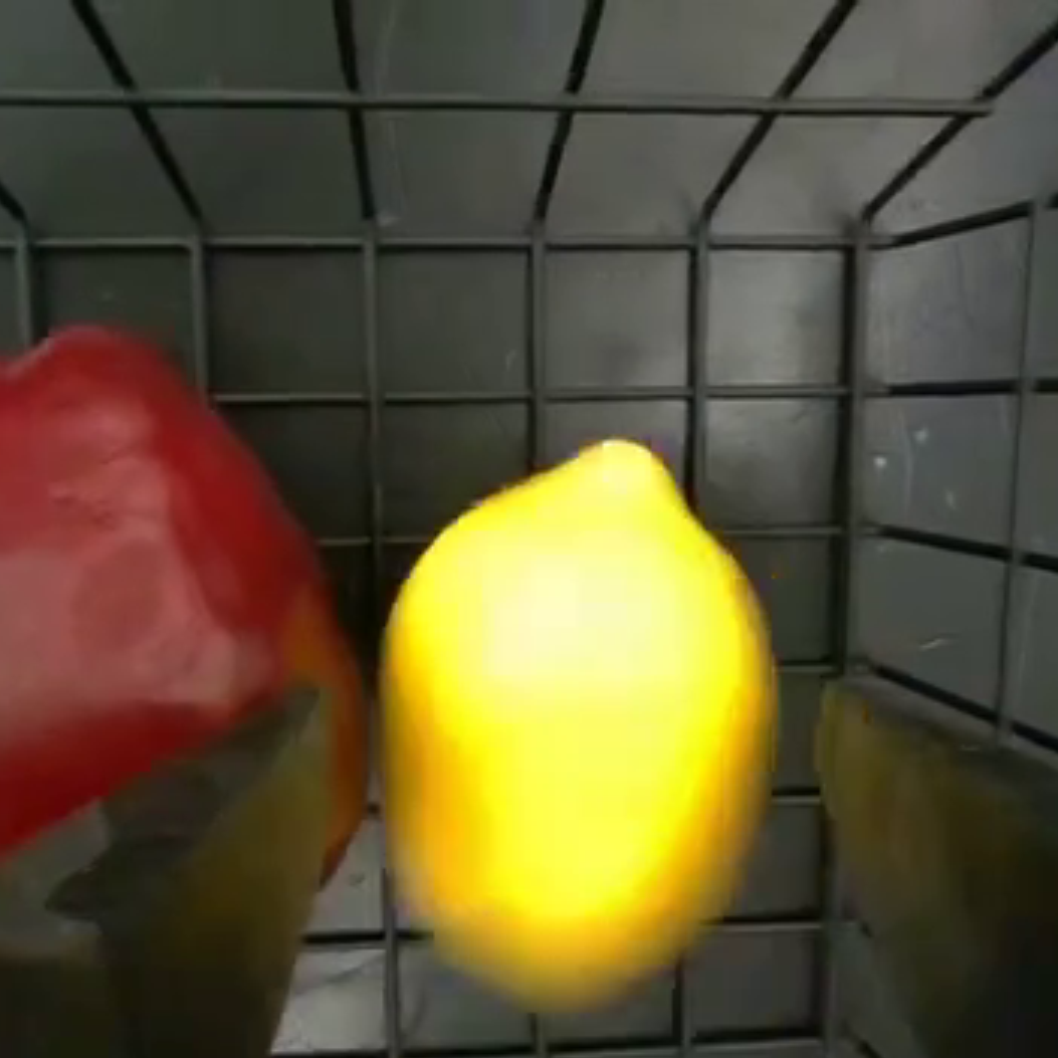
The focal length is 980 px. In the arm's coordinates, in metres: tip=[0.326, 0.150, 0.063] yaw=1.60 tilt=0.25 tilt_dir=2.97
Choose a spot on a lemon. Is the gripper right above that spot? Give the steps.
Lemon: at (574, 724)
Going straight down, the gripper lands at: (581, 722)
Error right in the image ≈ -0.001 m
Error up in the image ≈ 0.001 m
Image right, in the arm's axes = (cos(yaw), sin(yaw)) = (cos(1.60), sin(1.60)) = (-0.029, 1.000)
Image up, in the arm's axes = (-sin(yaw), cos(yaw)) = (-1.000, -0.029)
Move = error right × image right + error up × image up = -0.001 × (-0.029, 1.000) + 0.001 × (-1.000, -0.029) = (-0.001, -0.001) m
Target = tip + move = (0.326, 0.150) + (-0.001, -0.001) = (0.325, 0.149) m
Distance to move = √((-0.001)² + (-0.001)²) = 0.001 m
Lined up (within 0.02 m)? 0.001 < 0.02, so yes
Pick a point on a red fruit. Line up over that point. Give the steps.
Red fruit: at (19, 649)
Going straight down, the gripper lands at: (581, 722)
Error right in the image ≈ -0.060 m
Error up in the image ≈ 0.010 m
Image right, in the arm's axes = (cos(yaw), sin(yaw)) = (cos(1.60), sin(1.60)) = (-0.029, 1.000)
Image up, in the arm's axes = (-sin(yaw), cos(yaw)) = (-1.000, -0.029)
Move = error right × image right + error up × image up = -0.060 × (-0.029, 1.000) + 0.010 × (-1.000, -0.029) = (-0.008, -0.060) m
Target = tip + move = (0.326, 0.150) + (-0.008, -0.060) = (0.318, 0.090) m
Distance to move = √((-0.008)² + (-0.060)²) = 0.061 m
Already lined up (within 0.02 m)? 0.061 ≥ 0.02, so no
